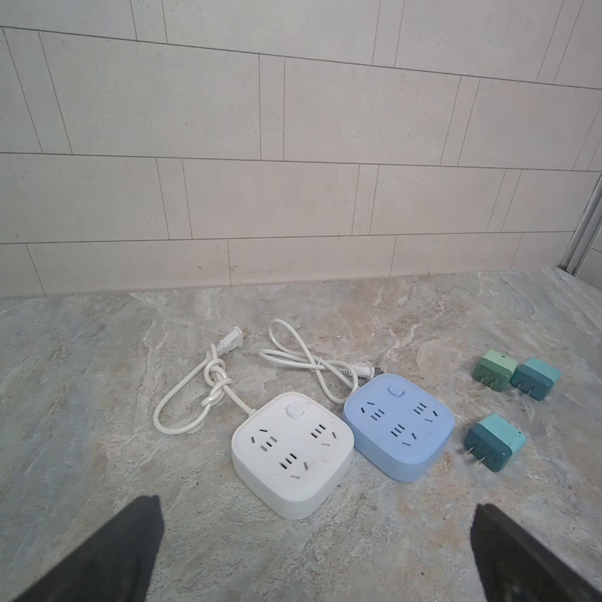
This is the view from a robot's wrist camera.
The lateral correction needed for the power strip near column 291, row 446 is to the left.
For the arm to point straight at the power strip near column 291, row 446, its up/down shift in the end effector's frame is 14.8 centimeters down.
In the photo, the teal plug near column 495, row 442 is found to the right of the gripper.
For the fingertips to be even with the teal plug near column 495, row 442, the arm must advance 18.6 centimeters.
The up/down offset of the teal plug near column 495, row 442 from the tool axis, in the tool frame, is 16.6 centimeters down.
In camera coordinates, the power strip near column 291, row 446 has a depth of 31.0 centimeters.
